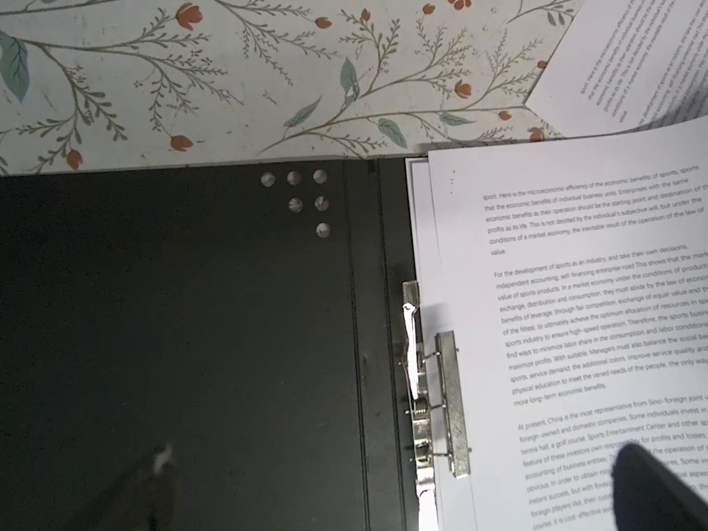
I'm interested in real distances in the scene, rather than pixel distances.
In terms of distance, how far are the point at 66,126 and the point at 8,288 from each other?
86 mm

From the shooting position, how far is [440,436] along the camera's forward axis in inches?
10.19

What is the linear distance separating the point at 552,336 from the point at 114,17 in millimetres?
316

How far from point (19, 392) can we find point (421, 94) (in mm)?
267

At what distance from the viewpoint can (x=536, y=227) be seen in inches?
10.47

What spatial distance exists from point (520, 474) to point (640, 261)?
143 mm

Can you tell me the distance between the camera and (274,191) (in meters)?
0.260

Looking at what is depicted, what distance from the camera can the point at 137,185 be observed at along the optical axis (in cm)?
25.8

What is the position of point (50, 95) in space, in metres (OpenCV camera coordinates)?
(-0.170, -0.091, 0.260)

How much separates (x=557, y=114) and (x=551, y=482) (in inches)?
8.28

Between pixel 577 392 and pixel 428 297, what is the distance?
0.105 metres

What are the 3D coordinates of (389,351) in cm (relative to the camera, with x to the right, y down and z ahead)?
(2.2, 4.5, 25.9)

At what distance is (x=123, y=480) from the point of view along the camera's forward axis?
9.0 centimetres

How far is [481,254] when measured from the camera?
0.263 metres

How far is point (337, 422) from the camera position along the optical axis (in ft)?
0.841

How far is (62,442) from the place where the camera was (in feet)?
0.823

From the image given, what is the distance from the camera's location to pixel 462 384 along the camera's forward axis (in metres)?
0.260

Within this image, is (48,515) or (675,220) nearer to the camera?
(48,515)

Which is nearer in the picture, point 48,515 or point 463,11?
point 48,515

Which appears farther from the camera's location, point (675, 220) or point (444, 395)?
point (675, 220)

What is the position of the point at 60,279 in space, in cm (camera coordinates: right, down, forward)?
(-15.5, 0.5, 25.4)
